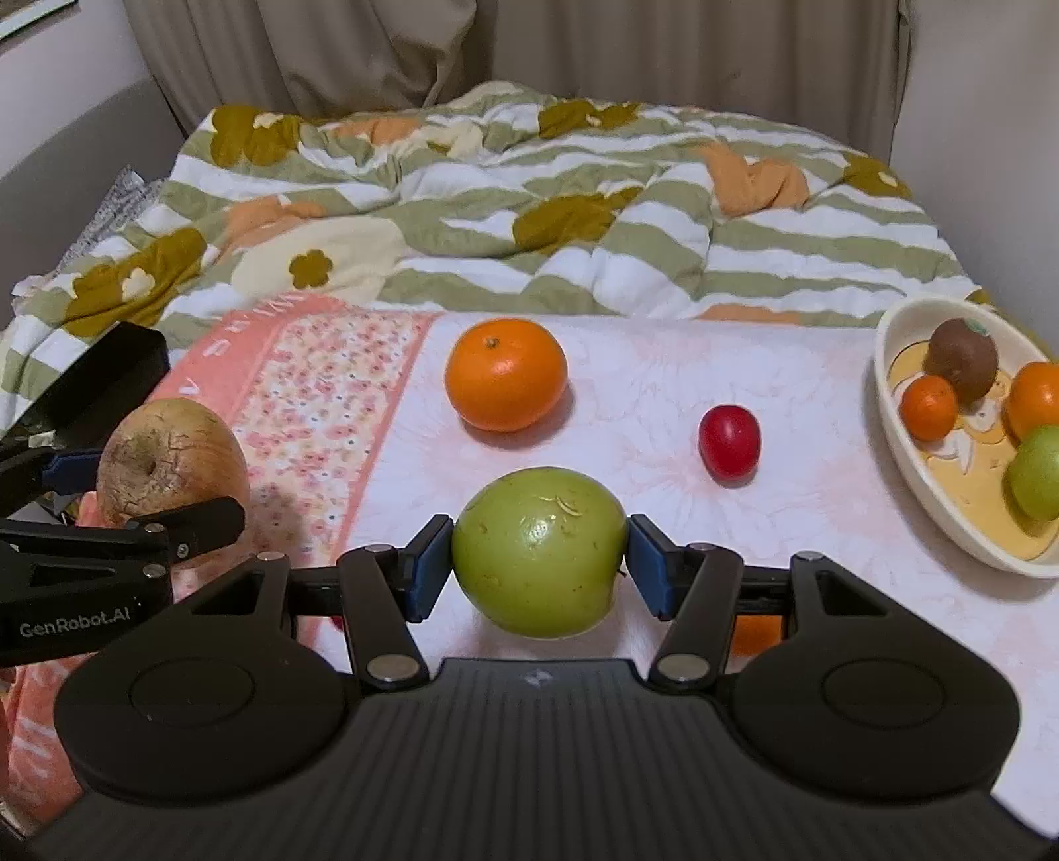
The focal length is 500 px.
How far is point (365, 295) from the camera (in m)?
0.63
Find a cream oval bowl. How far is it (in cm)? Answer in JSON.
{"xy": [910, 324], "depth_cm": 24.3}
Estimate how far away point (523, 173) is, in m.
0.79
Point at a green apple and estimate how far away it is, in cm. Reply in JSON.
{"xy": [538, 545], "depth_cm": 11.3}
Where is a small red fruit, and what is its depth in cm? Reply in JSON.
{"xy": [729, 434], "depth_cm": 21.0}
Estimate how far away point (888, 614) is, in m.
0.06
